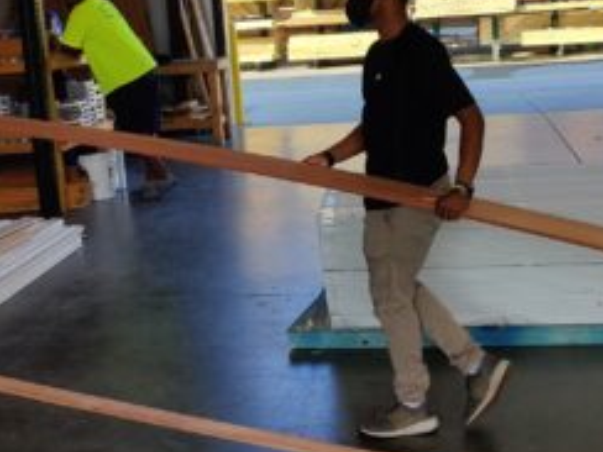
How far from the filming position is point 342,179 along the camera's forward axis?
3.41 m

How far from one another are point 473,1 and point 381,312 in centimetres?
1671

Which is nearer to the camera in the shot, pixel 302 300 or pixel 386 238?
pixel 386 238

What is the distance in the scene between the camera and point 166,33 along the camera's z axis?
13.7 metres

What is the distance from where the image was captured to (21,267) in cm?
701

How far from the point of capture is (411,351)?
420cm

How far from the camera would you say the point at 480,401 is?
4.36 m

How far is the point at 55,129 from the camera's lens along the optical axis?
11.9ft

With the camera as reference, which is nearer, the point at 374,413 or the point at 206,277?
the point at 374,413

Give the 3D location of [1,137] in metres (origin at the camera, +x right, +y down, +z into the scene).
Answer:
(-2.66, -0.79, 9.16)

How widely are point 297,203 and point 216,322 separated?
9.94ft

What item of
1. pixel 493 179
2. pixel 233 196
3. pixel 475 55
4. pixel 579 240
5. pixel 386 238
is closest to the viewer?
pixel 579 240

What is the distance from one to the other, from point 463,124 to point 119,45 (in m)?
5.93

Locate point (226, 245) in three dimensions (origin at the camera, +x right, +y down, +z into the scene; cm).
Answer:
(-56, 14, 764)

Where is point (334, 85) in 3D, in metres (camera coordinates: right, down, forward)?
(0.59, -2.49, 18.17)

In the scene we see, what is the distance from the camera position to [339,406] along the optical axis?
4.65 m

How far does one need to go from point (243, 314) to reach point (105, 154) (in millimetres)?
4099

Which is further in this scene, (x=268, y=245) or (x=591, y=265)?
(x=268, y=245)

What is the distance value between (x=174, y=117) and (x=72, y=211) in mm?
3769

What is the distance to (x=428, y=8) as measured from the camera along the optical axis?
782 inches

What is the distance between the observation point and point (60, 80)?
12933 millimetres

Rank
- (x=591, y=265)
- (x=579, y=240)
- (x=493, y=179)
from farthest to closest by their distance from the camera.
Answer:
(x=493, y=179)
(x=591, y=265)
(x=579, y=240)

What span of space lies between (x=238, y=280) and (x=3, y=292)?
151 cm
